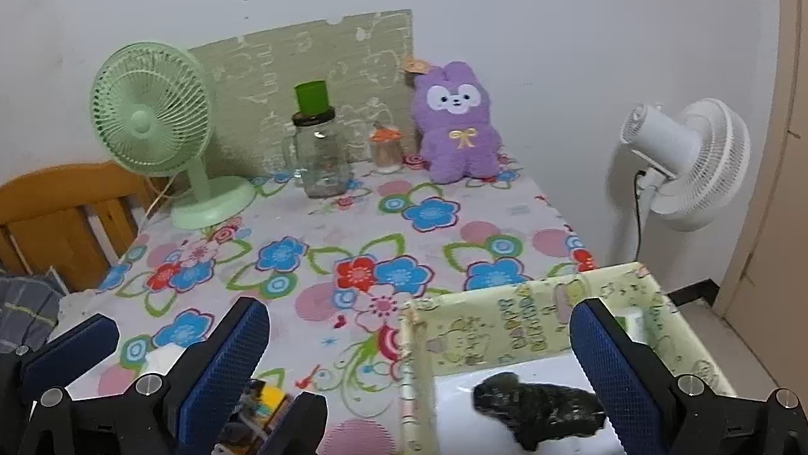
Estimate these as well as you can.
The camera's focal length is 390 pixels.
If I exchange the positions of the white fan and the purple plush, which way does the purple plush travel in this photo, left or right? Right.
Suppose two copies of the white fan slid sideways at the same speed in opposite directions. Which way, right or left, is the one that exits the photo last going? Left.
